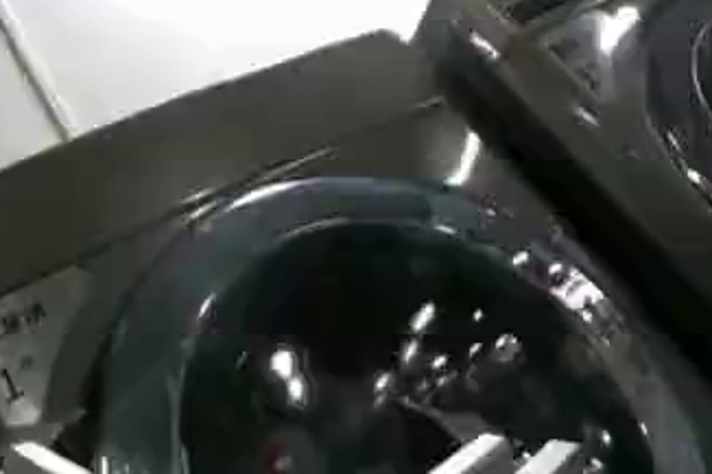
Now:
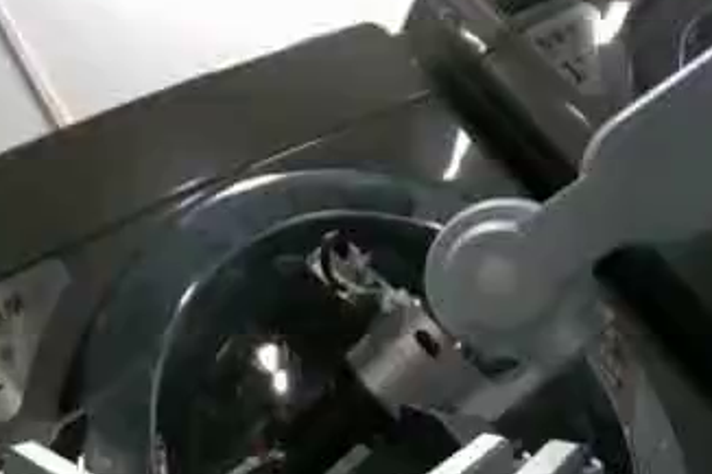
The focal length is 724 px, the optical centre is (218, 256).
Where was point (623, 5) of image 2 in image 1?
[634, 12]
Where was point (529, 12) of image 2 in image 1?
[541, 18]
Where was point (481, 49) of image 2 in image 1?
[493, 55]
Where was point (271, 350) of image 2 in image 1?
[290, 355]
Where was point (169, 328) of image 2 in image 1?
[189, 335]
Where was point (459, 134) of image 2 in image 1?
[471, 138]
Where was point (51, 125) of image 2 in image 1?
[61, 136]
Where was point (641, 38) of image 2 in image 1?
[653, 44]
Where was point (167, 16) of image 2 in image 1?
[175, 26]
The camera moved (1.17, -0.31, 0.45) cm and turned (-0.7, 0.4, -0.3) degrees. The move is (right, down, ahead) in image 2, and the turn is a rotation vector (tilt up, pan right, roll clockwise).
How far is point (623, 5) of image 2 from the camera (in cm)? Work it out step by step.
Match in image 1: (634, 12)
Lens distortion: small
Corrected for the turn = (634, 12) rotated by (0.7, -0.4, 0.3) degrees = (630, 5)
Disparity in x = 630 - 623 = 7 px, too small to triangulate
Depth by eye ≈ 94.8 cm
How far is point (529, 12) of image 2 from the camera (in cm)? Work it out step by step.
Match in image 1: (541, 18)
Lens distortion: small
Corrected for the turn = (541, 18) rotated by (0.7, -0.4, 0.3) degrees = (538, 11)
Disparity in x = 538 - 529 = 9 px, too small to triangulate
Depth by eye ≈ 92.4 cm
